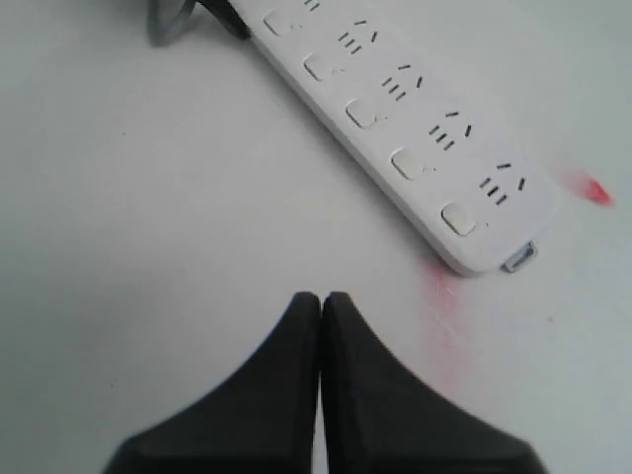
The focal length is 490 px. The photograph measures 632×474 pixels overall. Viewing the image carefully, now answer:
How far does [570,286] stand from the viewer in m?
0.282

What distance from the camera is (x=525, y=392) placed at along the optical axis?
271 mm

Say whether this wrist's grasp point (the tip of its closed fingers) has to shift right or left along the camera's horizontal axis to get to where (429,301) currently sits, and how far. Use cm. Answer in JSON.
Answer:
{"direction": "right", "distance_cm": 6.6}

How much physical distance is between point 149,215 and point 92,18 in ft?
0.533

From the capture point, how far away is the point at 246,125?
32.9 centimetres

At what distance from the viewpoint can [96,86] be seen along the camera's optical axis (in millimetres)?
349

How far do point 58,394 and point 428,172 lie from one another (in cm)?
25.9

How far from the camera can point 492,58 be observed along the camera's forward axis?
321mm

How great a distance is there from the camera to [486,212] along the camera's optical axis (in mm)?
269

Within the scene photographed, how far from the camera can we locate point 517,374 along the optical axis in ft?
0.898

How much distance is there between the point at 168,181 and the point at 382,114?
147 millimetres

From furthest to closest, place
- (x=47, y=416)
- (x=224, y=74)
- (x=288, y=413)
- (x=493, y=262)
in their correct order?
1. (x=224, y=74)
2. (x=47, y=416)
3. (x=493, y=262)
4. (x=288, y=413)

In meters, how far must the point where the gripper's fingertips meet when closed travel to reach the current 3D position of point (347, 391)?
0.047

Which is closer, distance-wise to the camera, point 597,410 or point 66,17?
point 597,410

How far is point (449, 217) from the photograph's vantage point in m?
0.270

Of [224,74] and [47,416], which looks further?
[224,74]

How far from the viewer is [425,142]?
0.283 m

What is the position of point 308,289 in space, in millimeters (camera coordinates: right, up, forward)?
(-4, -45, 297)

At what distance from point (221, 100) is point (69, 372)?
0.199 m

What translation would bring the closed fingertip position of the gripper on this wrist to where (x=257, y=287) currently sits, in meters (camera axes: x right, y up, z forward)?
(-0.037, -0.011, 0.181)

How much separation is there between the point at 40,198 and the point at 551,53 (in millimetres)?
350

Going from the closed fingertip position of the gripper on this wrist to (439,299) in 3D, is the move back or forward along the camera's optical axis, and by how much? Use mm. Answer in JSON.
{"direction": "forward", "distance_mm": 168}

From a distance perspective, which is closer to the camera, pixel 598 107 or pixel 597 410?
pixel 597 410

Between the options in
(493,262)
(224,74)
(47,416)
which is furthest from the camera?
(224,74)

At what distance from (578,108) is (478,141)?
79 mm

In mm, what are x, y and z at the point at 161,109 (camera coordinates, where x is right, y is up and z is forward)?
(-106, 74, 339)

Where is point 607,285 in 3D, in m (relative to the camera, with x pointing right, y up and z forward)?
(0.167, -0.040, 0.280)
